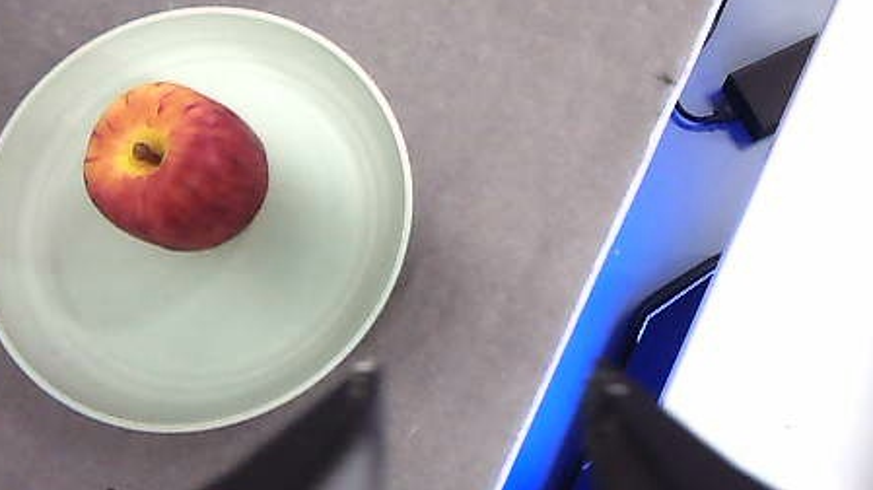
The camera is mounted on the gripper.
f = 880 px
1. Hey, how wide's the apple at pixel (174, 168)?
A gripper closing on the apple at pixel (174, 168) needs an opening of about 7.8 centimeters.
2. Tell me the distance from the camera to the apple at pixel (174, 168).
The estimated depth of the apple at pixel (174, 168) from the camera is 36.0 centimeters.
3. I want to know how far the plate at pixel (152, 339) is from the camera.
The plate at pixel (152, 339) sits 40.4 centimeters from the camera.
